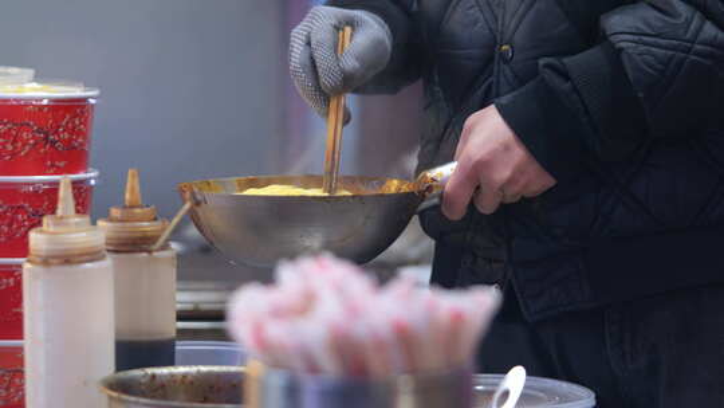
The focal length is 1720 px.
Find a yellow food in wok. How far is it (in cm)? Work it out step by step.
Pixel: (290, 191)
Edges: (240, 192), (350, 192)
Span in pixels = 350 - 240 = 110 px
Physical span ≈ 11.6 cm
Depth = focal length * physical span / span in pixels = 1720 * 11.6 / 110 = 181.4 cm
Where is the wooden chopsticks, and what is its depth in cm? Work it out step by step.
Pixel: (335, 126)
Edges: (329, 193), (345, 27)
Span in pixels = sqrt((345 - 329)^2 + (193 - 27)^2) = 167 px
Physical span ≈ 18.2 cm
Depth = focal length * physical span / span in pixels = 1720 * 18.2 / 167 = 187.4 cm
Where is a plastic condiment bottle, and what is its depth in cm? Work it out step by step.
Pixel: (141, 282)
Edges: (130, 169), (149, 365)
Span in pixels = sqrt((149 - 130)^2 + (365 - 169)^2) = 197 px
Physical span ≈ 18.4 cm
Depth = focal length * physical span / span in pixels = 1720 * 18.4 / 197 = 160.6 cm
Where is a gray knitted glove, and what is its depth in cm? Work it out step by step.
Pixel: (325, 58)
Edges: (295, 83), (381, 19)
Span in pixels = sqrt((381 - 295)^2 + (83 - 19)^2) = 107 px
Physical span ≈ 11.9 cm
Depth = focal length * physical span / span in pixels = 1720 * 11.9 / 107 = 191.3 cm
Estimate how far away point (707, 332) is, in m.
1.948
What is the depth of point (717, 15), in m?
1.822
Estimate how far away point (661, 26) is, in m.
1.823
